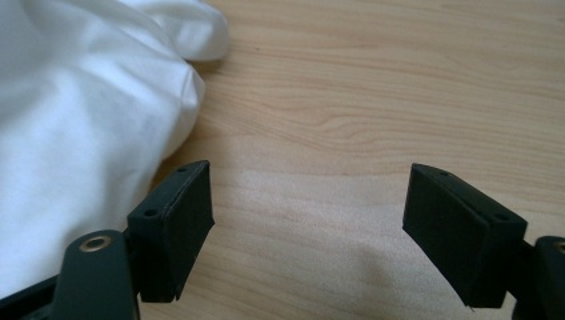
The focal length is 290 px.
<question>Give me the range from the camera to the surface at (517, 284). Tell me briefly.</question>
<answer>The surface at (517, 284) has a depth from the camera of 64 mm.</answer>
<question>Give me the range from the camera to the surface at (323, 186). Tell me briefly.</question>
<answer>The surface at (323, 186) has a depth from the camera of 141 mm.</answer>
<question>Give me the range from the camera to the surface at (48, 218). Tell me briefly.</question>
<answer>The surface at (48, 218) has a depth from the camera of 75 mm.</answer>
